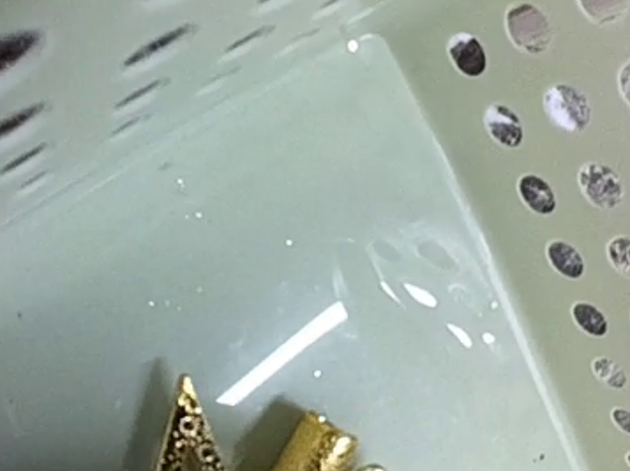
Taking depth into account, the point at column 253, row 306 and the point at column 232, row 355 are 1.0 cm apart.
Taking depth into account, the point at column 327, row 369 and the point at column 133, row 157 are 5.4 cm apart.
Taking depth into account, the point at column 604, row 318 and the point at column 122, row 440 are 9.6 cm apart.
